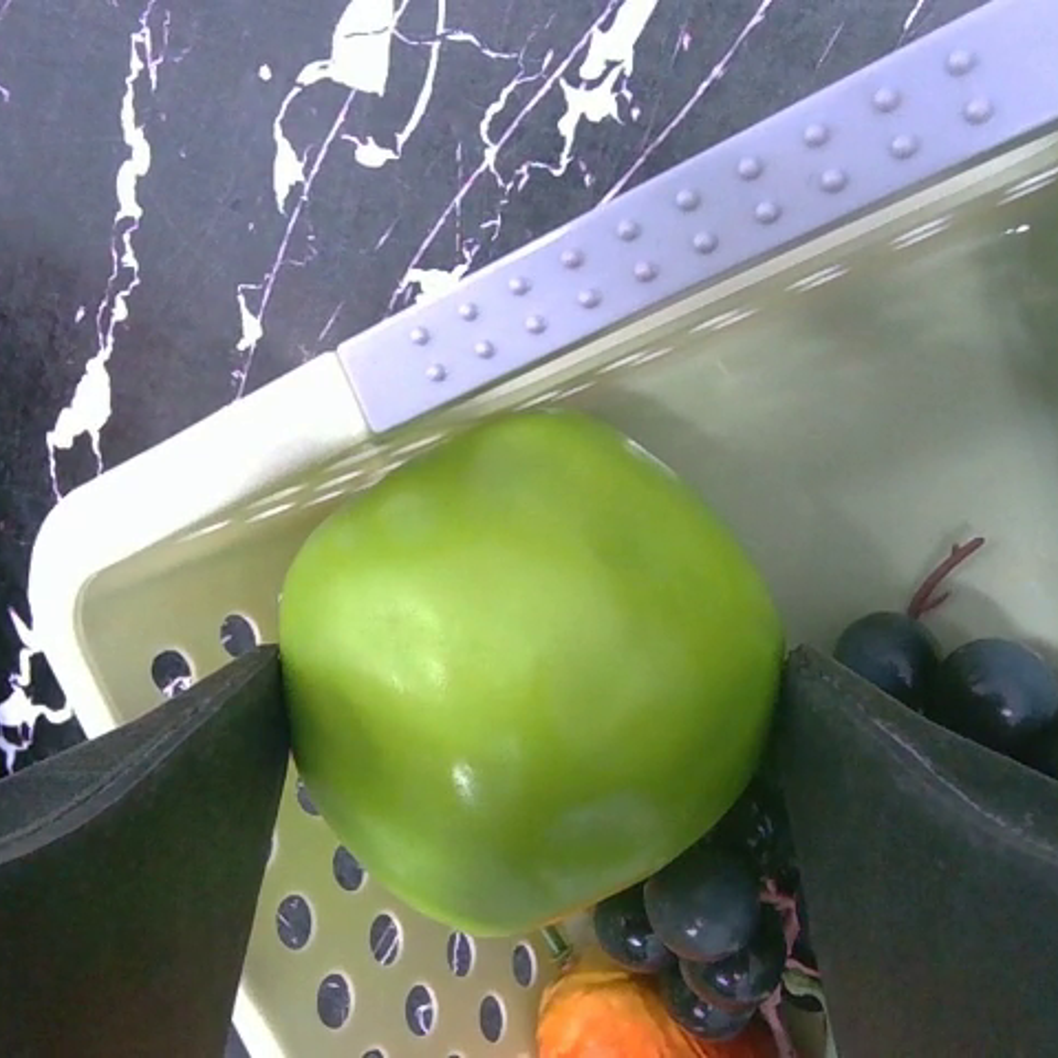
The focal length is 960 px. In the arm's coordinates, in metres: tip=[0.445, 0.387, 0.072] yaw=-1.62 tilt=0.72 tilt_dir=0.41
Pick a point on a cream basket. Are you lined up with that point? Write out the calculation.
Cream basket: pixel (117, 574)
Where the gripper would land if lowered vertically: (533, 661)
Offset right in the image ≈ -0.049 m
Offset up in the image ≈ 0.018 m
Image right, in the arm's axes = (cos(yaw), sin(yaw)) = (cos(-1.62), sin(-1.62)) = (-0.049, -0.999)
Image up, in the arm's axes = (-sin(yaw), cos(yaw)) = (0.999, -0.049)
Move = offset right * image right + offset up * image up = -0.049 * (-0.049, -0.999) + 0.018 * (0.999, -0.049) = (0.020, 0.048) m
Goal = tip + move = (0.445, 0.387) + (0.020, 0.048) = (0.465, 0.435) m
Length of the move = sqrt(0.020^2 + 0.048^2) = 0.052 m
Lined up (within 0.02 m)? 0.052 >= 0.02, so no
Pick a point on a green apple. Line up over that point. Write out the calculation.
Green apple: pixel (530, 640)
Where the gripper would land if lowered vertically: (533, 661)
Offset right in the image ≈ 0.009 m
Offset up in the image ≈ 0.013 m
Image right, in the arm's axes = (cos(yaw), sin(yaw)) = (cos(-1.62), sin(-1.62)) = (-0.049, -0.999)
Image up, in the arm's axes = (-sin(yaw), cos(yaw)) = (0.999, -0.049)
Move = offset right * image right + offset up * image up = 0.009 * (-0.049, -0.999) + 0.013 * (0.999, -0.049) = (0.013, -0.010) m
Goal = tip + move = (0.445, 0.387) + (0.013, -0.010) = (0.458, 0.377) m
Length of the move = sqrt(0.013^2 + (-0.010)^2) = 0.016 m
Lined up before the move (within 0.02 m)? 0.016 < 0.02, so yes
